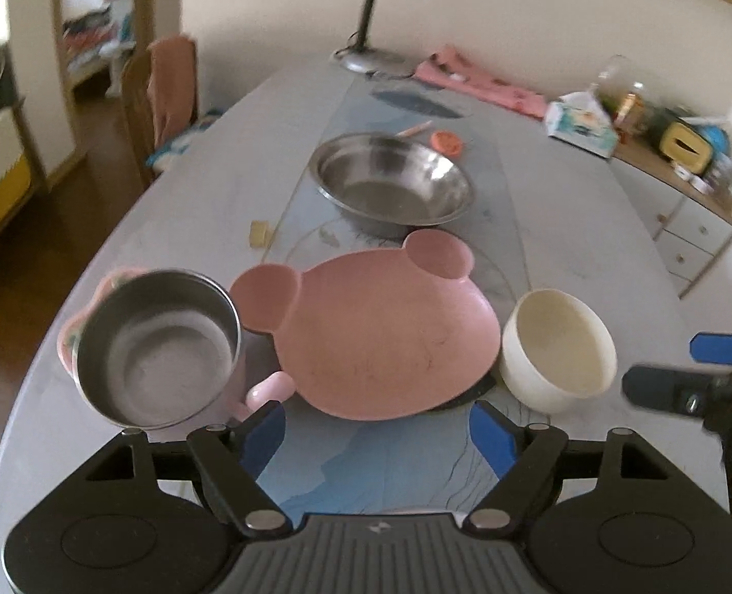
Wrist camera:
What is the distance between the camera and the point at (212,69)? about 106.3 centimetres
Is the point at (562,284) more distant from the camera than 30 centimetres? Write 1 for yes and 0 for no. 1
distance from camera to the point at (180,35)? about 85.8 centimetres
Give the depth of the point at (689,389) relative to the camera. about 10.9 centimetres
